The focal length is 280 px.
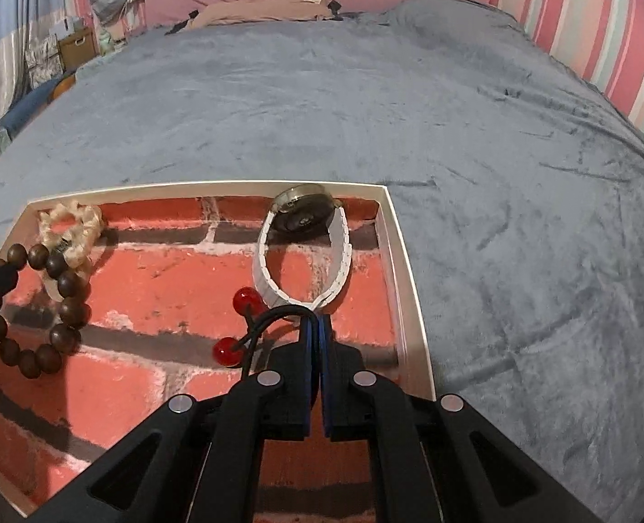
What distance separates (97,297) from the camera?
14.7cm

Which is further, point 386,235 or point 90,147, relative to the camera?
point 90,147

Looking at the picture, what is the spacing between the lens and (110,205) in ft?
0.562

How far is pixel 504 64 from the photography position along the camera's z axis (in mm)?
429

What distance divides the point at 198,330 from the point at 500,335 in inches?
7.46

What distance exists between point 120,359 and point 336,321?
0.132m

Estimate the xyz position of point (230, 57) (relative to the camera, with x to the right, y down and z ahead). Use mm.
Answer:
(-186, -421, 448)

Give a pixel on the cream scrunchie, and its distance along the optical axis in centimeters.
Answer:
(69,228), 14.8 centimeters

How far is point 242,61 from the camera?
1.399 ft

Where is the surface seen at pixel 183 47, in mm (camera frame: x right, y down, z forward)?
(-386, -603, 550)

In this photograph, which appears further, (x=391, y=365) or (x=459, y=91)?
(x=459, y=91)

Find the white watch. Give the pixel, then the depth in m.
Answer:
[306, 247], 0.184 m

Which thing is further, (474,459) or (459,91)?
(459,91)

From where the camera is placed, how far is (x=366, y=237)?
0.627 ft

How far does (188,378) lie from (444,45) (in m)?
0.993

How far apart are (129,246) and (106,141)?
22.6 centimetres

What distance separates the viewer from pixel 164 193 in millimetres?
172

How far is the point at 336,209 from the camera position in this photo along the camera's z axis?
0.176 metres

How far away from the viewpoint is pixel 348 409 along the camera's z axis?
0.070 meters
